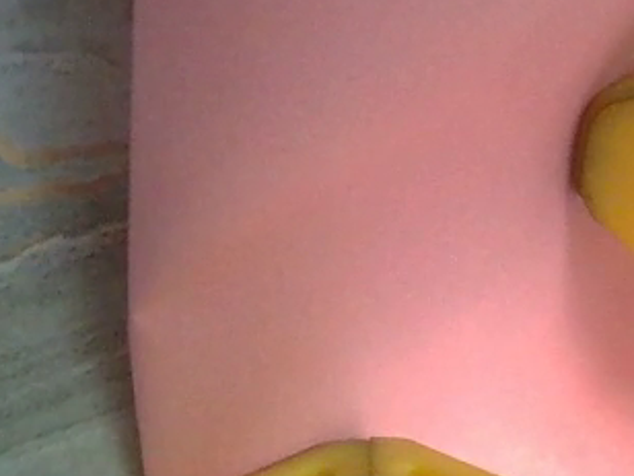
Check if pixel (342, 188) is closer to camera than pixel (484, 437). yes
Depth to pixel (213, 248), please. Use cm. 7.3 centimeters
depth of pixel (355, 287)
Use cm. 8.8 centimeters
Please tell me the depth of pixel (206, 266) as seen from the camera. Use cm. 7.3 centimeters
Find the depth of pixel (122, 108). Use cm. 6.5 centimeters
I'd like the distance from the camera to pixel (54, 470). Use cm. 7.0 centimeters
